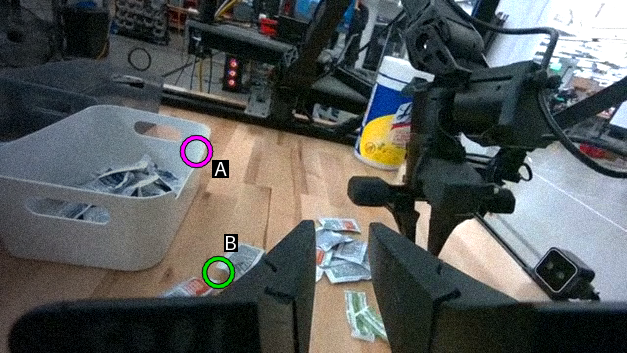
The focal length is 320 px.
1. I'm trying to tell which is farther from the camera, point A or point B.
point A
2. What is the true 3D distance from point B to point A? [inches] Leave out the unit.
6.3
